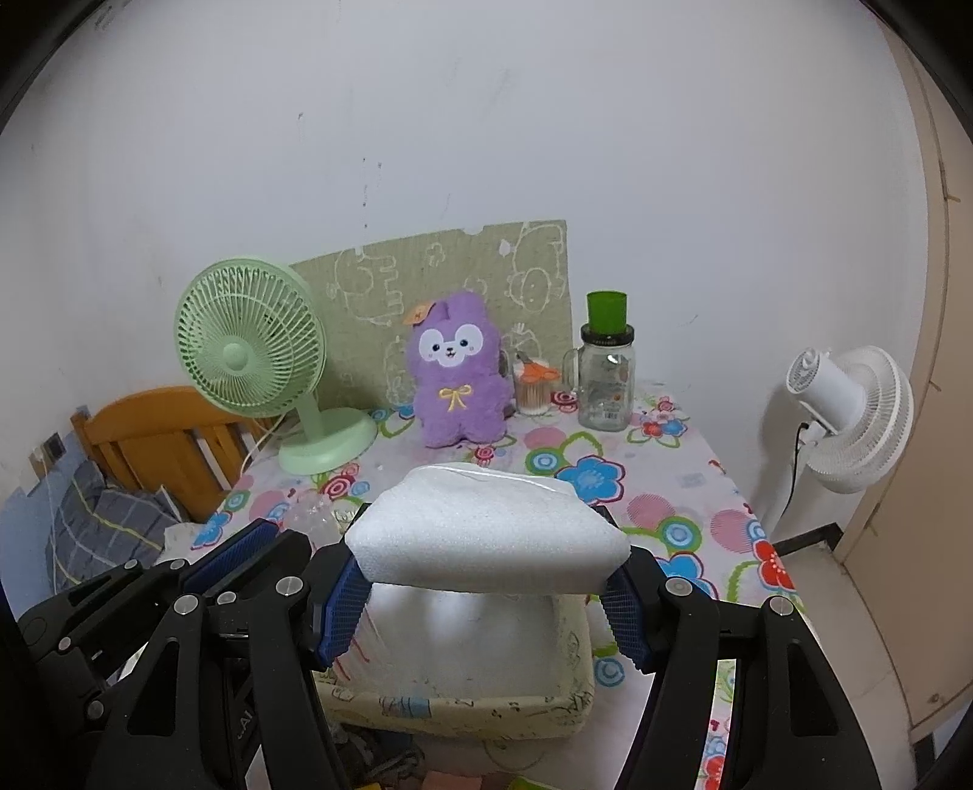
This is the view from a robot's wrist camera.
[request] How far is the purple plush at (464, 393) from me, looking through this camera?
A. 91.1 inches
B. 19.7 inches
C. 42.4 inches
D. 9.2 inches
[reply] B
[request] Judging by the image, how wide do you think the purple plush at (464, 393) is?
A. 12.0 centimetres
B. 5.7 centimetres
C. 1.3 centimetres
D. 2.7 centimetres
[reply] A
